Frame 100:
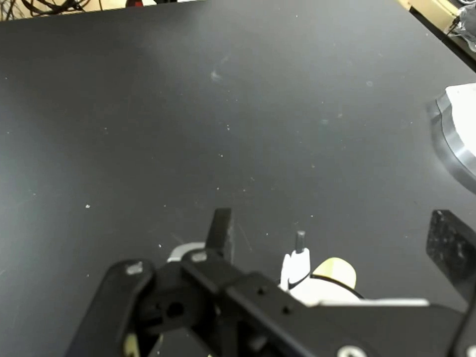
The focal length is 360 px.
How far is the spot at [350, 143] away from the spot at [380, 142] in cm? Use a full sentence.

A string stretched from the spot at [350, 143] to the spot at [380, 142] would measure 4.3 cm.

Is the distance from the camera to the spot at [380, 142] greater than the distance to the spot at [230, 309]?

Yes

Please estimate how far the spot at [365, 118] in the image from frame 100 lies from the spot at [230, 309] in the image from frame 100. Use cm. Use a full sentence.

From the spot at [365, 118] in the image from frame 100 to the spot at [230, 309] in the image from frame 100 it is 37.8 cm.

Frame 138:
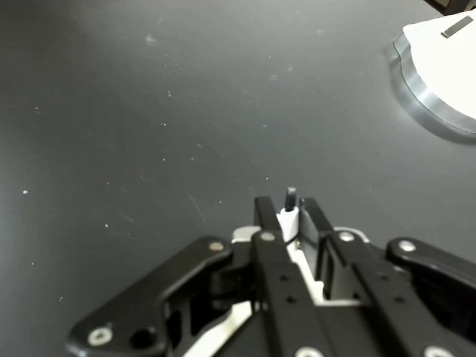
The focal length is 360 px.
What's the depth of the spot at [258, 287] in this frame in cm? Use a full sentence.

The distance from the camera to the spot at [258, 287] is 10.7 cm.

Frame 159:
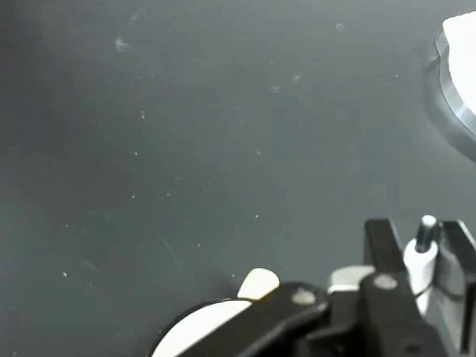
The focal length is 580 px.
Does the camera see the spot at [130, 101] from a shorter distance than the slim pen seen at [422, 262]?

No

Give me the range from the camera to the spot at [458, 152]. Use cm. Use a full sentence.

In camera coordinates, the spot at [458, 152] has a depth of 50.7 cm.

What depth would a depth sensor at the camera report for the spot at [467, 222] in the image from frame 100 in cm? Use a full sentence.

The spot at [467, 222] in the image from frame 100 lies at roughly 37.4 cm from the camera.

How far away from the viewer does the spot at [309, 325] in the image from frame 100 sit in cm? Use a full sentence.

The spot at [309, 325] in the image from frame 100 lies at roughly 7.7 cm from the camera.

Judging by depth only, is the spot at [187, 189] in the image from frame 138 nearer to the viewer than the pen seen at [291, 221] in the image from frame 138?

No

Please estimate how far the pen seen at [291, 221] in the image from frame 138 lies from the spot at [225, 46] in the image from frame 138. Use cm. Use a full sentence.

The distance separating the pen seen at [291, 221] in the image from frame 138 and the spot at [225, 46] in the image from frame 138 is roughly 26.8 cm.

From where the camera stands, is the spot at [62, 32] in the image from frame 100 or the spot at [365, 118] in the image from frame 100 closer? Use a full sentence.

Comparing how far the spot at [62, 32] in the image from frame 100 and the spot at [365, 118] in the image from frame 100 are from the camera, the nearer is the spot at [62, 32] in the image from frame 100.

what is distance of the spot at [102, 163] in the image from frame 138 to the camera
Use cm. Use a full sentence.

Along the camera's viewing axis, the spot at [102, 163] in the image from frame 138 is 27.1 cm out.

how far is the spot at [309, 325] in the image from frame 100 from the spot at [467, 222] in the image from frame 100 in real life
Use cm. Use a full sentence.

The real-world distance between the spot at [467, 222] in the image from frame 100 and the spot at [309, 325] in the image from frame 100 is approximately 37.7 cm.

